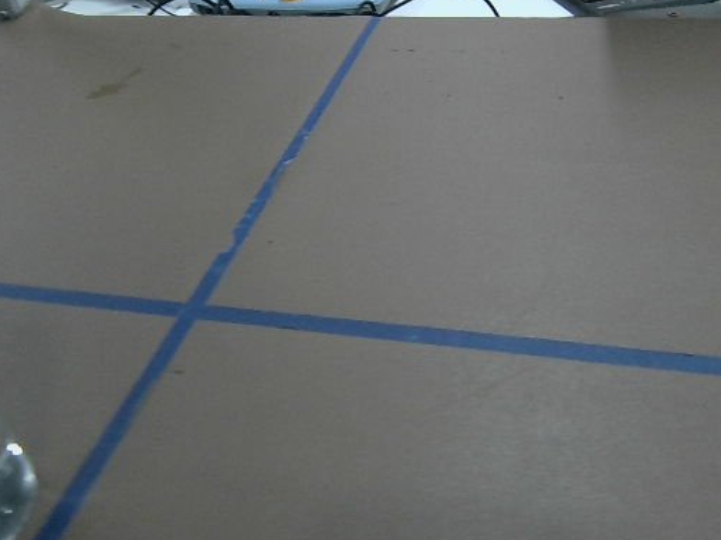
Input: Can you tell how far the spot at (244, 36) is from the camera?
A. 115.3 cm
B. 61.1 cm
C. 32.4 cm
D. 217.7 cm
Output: B
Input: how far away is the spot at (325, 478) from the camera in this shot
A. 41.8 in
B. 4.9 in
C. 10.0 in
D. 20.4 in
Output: C
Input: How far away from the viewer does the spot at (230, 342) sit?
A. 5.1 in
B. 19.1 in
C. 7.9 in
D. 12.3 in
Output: D
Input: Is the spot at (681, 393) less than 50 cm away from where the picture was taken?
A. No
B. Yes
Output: B
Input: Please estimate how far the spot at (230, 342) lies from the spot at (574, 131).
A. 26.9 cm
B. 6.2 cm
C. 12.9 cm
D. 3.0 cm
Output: A
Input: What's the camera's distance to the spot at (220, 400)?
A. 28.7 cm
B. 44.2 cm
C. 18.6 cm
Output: A
